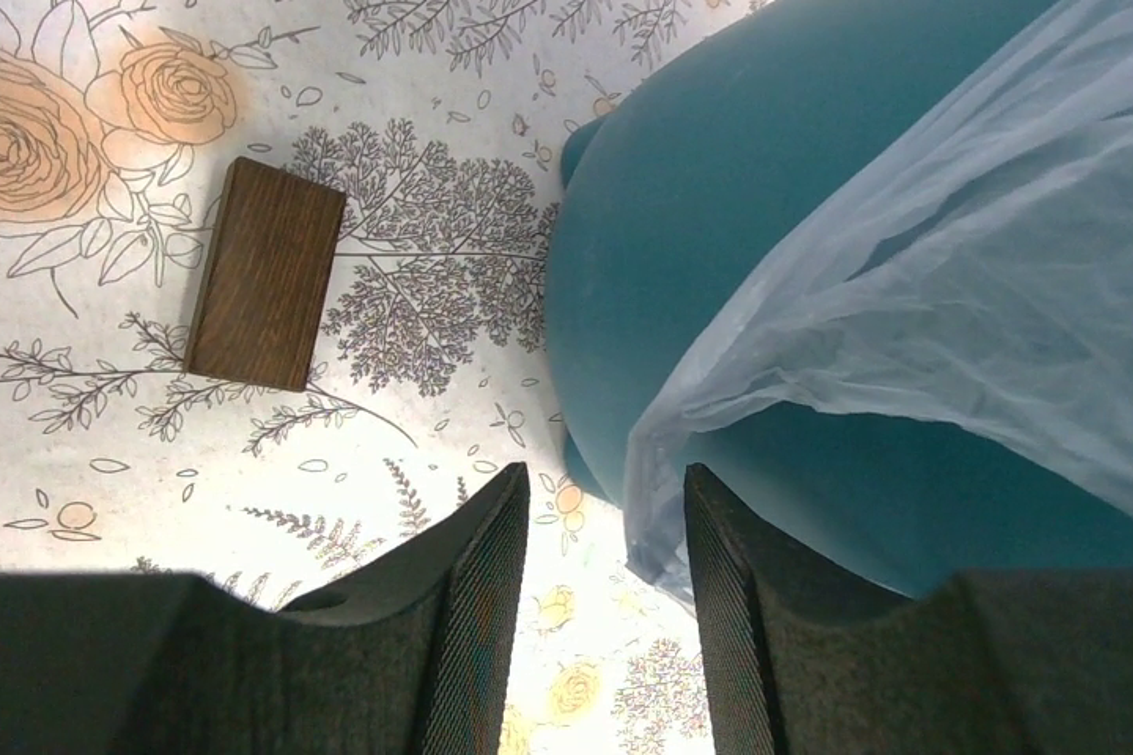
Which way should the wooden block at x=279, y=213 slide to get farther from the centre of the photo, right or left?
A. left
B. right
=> A
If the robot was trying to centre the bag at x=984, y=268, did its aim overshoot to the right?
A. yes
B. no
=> B
